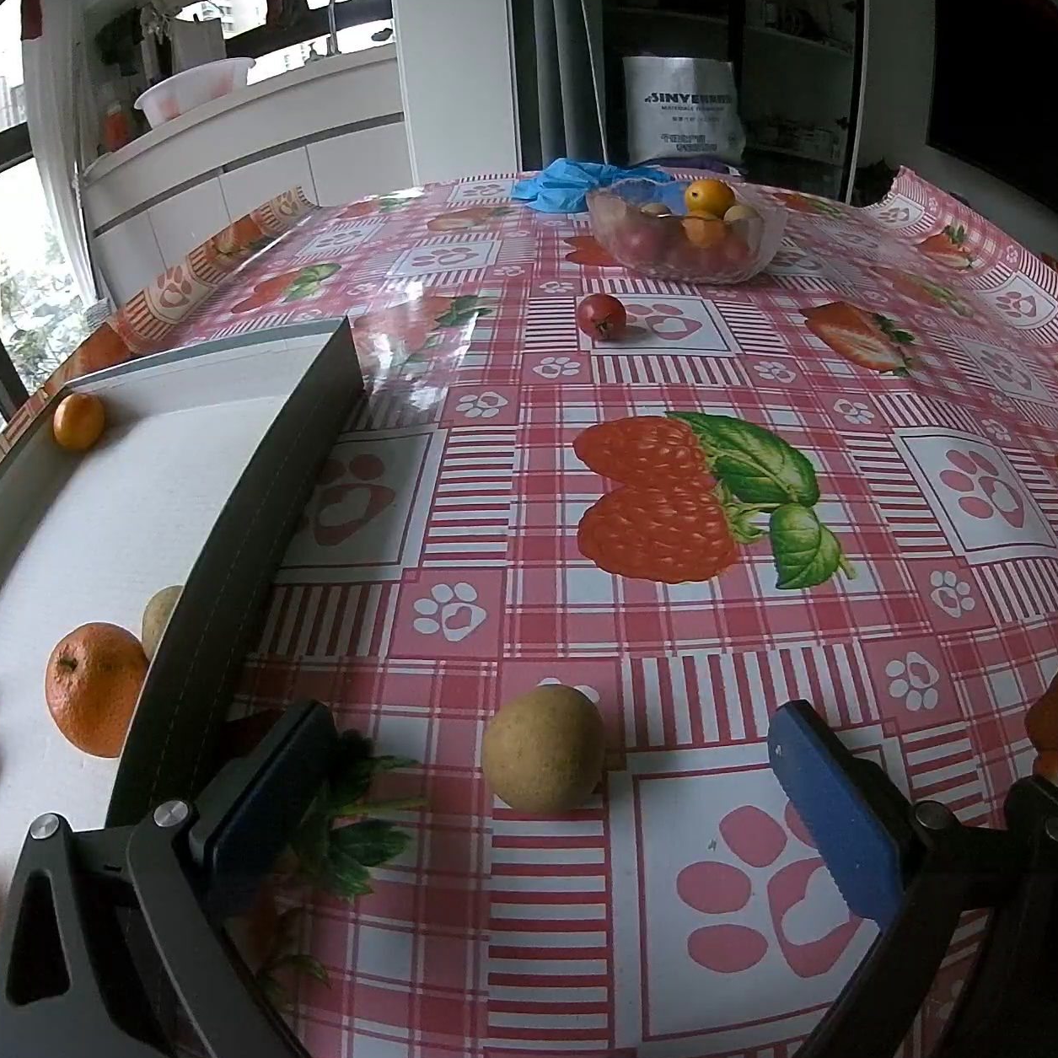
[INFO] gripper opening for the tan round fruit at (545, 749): 25 millimetres.
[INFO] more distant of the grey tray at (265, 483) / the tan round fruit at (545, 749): The grey tray.
